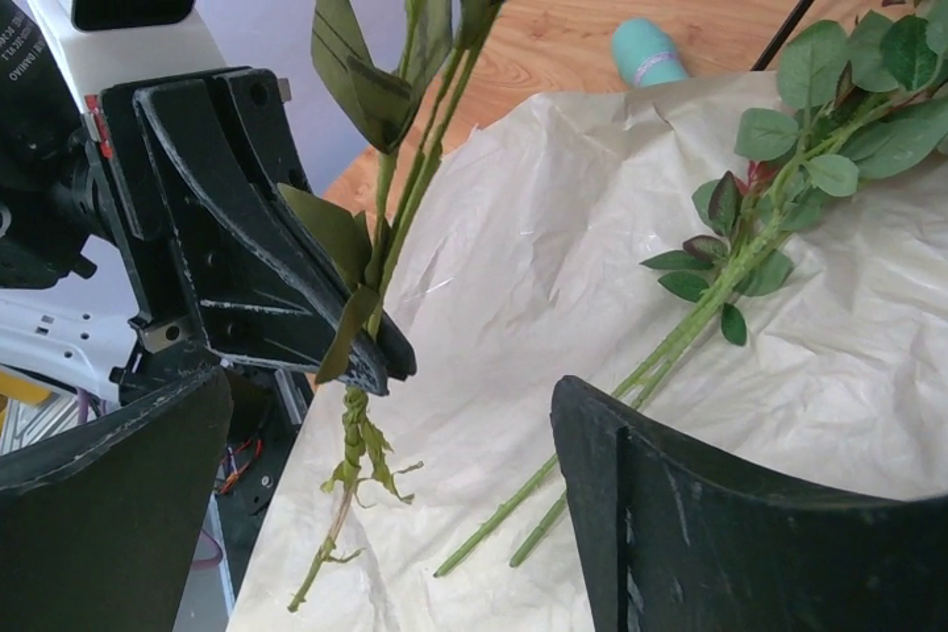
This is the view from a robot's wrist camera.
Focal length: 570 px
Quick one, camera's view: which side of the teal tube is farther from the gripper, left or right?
Right.
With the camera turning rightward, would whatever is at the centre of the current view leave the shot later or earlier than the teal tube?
Earlier.
